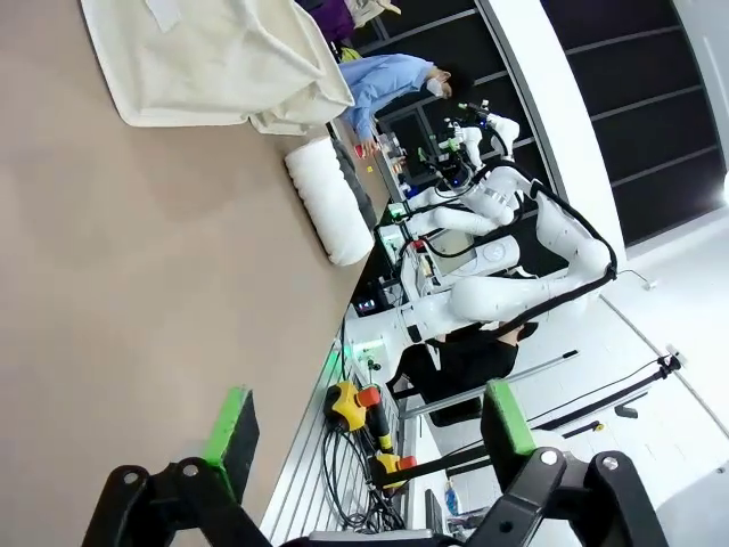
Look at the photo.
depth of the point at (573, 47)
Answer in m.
3.38 m
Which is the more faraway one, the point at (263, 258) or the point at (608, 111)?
the point at (608, 111)
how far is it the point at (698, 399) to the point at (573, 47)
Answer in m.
3.46 m
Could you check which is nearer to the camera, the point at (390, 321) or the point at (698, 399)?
the point at (390, 321)
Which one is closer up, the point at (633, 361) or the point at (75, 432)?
the point at (75, 432)
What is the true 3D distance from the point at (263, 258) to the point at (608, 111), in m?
4.39 m
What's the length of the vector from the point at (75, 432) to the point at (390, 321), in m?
0.90 m
